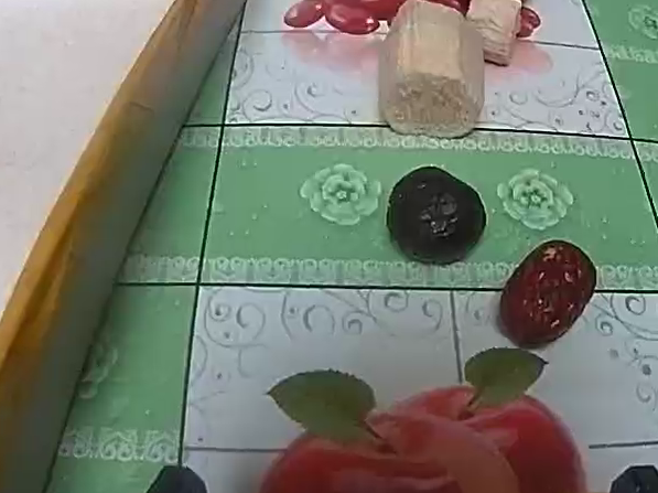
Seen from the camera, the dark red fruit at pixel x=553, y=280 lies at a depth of 7 in.
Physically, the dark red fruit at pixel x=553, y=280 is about 1 in in length.
